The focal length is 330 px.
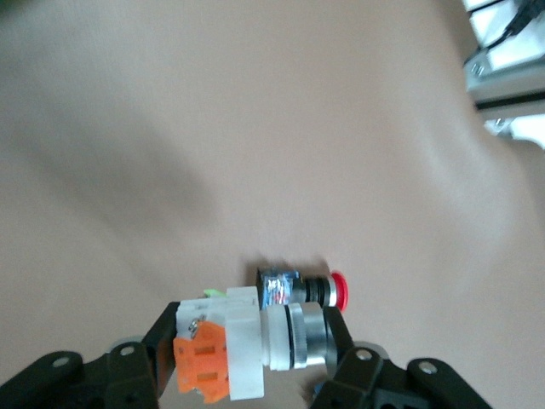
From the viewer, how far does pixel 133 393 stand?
0.085 meters

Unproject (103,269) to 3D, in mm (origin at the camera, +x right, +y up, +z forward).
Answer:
(-132, -47, 253)

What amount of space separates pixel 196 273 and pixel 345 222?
0.462 feet

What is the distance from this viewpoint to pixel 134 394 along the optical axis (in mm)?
84

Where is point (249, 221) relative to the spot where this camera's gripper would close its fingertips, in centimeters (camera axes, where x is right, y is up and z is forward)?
(-1.2, 5.1, 11.7)

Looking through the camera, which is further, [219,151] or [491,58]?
[491,58]

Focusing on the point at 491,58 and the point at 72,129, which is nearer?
the point at 72,129

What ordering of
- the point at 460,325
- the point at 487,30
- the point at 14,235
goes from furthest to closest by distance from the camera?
the point at 460,325 → the point at 487,30 → the point at 14,235

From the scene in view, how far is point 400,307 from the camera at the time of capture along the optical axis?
34.1 centimetres

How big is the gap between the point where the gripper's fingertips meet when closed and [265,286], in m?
0.100

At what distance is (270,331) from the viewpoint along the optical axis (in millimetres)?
134

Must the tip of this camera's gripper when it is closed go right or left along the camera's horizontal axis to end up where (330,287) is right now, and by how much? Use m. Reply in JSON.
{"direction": "right", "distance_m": 0.057}

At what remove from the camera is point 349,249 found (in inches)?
12.34

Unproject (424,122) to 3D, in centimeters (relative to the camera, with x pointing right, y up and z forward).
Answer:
(14.4, 8.3, 31.6)

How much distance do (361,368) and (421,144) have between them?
267 millimetres

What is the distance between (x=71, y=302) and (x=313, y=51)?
0.909ft

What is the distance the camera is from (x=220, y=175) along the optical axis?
268 mm

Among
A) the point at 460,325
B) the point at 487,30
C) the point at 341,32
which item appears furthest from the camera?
the point at 460,325

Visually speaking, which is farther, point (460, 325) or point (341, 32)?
point (460, 325)

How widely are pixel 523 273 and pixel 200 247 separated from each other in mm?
376

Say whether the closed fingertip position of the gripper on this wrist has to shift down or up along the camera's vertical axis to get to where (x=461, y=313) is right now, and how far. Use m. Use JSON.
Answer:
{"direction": "down", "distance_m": 0.057}

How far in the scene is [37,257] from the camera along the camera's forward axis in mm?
238

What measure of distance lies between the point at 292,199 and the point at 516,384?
1.272ft

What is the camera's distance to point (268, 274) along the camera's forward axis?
0.268 metres

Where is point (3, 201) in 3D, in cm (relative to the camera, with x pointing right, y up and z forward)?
(-18.9, 0.5, 22.7)

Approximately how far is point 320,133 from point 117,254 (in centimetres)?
19.3

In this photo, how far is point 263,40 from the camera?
26.2 centimetres
